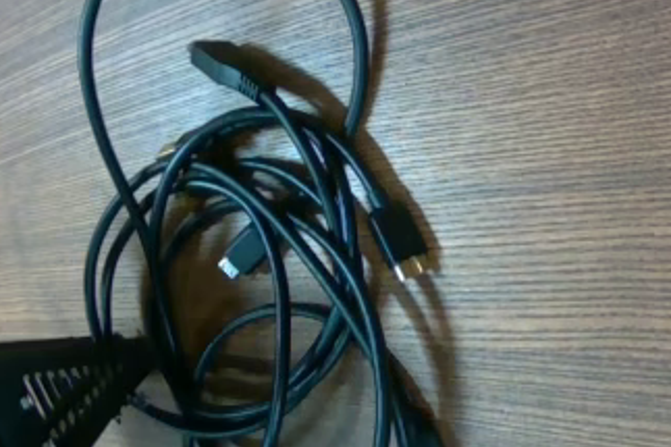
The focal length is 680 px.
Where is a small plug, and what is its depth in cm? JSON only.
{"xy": [393, 223], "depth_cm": 24.1}
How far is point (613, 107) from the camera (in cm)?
20.1
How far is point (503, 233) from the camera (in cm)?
22.5
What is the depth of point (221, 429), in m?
0.299
